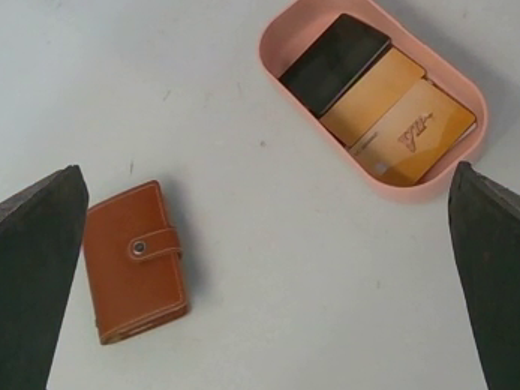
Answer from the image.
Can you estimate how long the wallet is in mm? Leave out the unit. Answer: 106
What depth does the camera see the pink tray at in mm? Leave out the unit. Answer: 543
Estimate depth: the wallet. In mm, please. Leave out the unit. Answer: 483
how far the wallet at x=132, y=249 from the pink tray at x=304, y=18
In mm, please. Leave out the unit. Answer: 231
